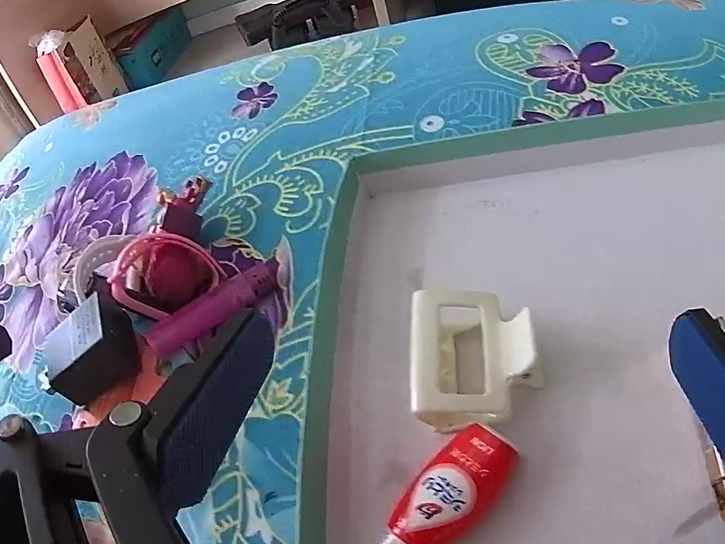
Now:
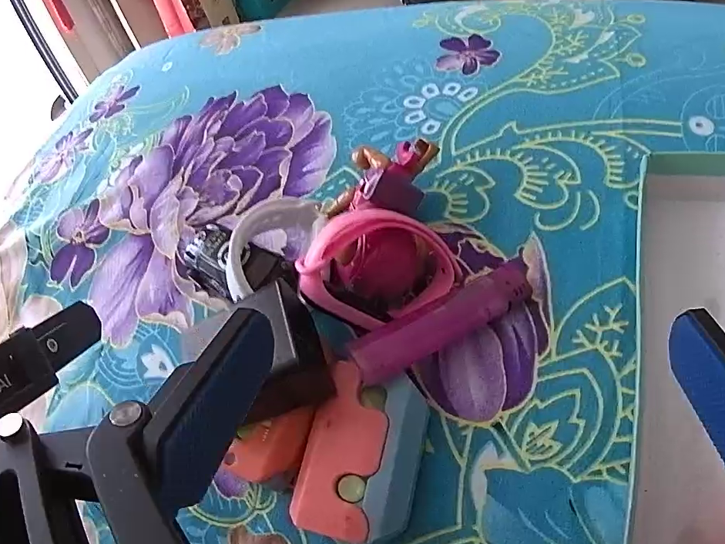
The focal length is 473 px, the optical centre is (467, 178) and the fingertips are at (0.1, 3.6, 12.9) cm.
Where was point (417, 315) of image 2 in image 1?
[191, 308]
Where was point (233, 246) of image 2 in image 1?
[78, 276]
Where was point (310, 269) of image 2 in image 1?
[113, 280]
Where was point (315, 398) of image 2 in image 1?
[128, 375]
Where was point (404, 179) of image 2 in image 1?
[190, 210]
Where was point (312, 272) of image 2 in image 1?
[115, 282]
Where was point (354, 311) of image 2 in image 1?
[148, 308]
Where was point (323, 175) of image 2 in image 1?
[149, 217]
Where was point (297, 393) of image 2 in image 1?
[110, 372]
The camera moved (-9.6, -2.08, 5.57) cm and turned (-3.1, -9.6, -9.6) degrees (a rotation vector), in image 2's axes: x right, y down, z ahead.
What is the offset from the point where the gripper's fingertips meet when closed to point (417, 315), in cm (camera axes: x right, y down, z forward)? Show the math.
In image 1: (191, 308)
Lens distortion: too large to triangulate
Estimated depth ~ 17.9 cm
Right of the camera ~ -2.0 cm
Down from the camera ~ 5.4 cm
Offset = (right, down, depth) - fingertips = (-2.0, 5.4, 17.9) - (0.1, 3.6, 12.9) = (-2.1, 1.8, 5.0) cm
Between the fingers? no
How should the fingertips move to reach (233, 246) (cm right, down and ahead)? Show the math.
In image 1: (78, 276)
Lens distortion: large, but it mostly cancels out here
Corrected for the turn = (78, 276) rotated by (3.1, 9.6, 9.6) degrees = (190, 188)
Shift in y = 188 - 246 = -58 px
Pixels from centre = 188 - 178 = 10 px
Depth = (focal length * move down - pixels from centre * move ahead) / shift = (473 * (-2.08) - 10 * 5.57) / (-58) = (-983.84 - 55.7) / (-58) = -1039.54 / (-58) = 17.9 cm
Right of the camera ~ -9.8 cm
Down from the camera ~ 2.9 cm
Offset = (right, down, depth) - fingertips = (-9.8, 2.9, 17.9) - (0.1, 3.6, 12.9) = (-9.9, -0.7, 5.0) cm
Between the fingers? no
